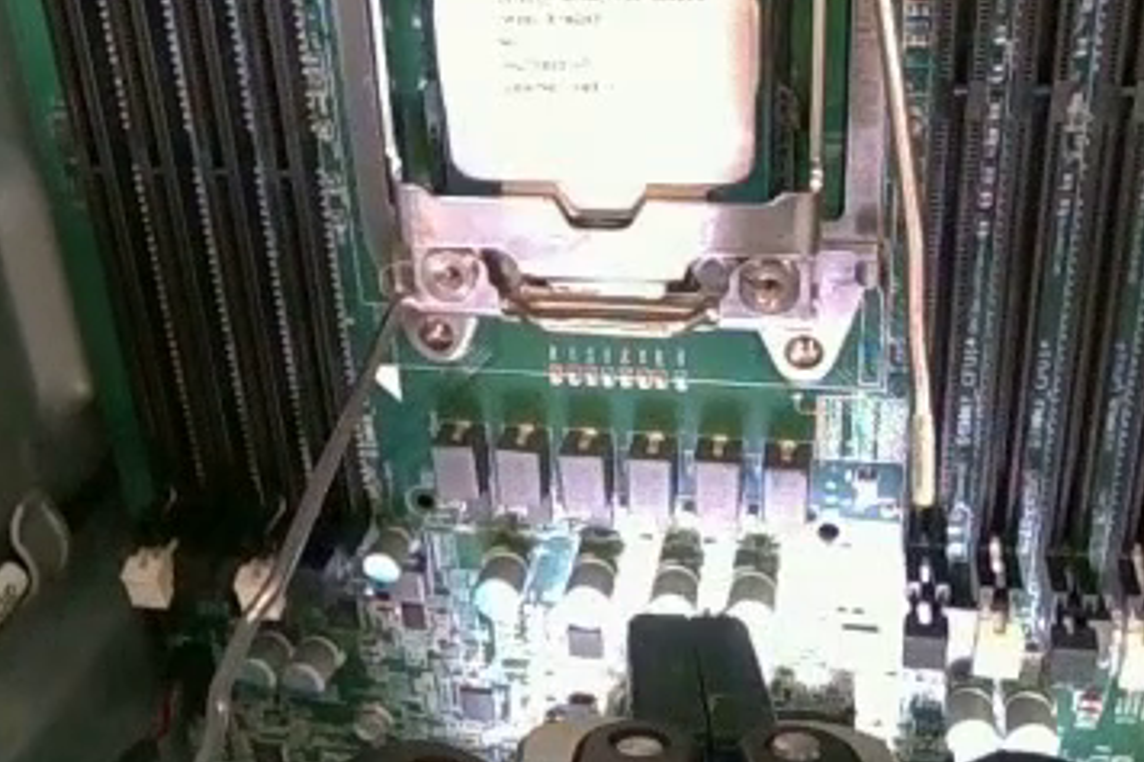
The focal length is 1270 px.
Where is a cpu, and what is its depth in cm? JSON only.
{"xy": [596, 33], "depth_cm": 16.6}
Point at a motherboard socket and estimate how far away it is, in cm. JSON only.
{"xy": [377, 33], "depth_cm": 17.4}
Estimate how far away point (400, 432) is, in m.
0.209
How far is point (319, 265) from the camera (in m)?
0.194
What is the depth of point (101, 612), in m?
0.226
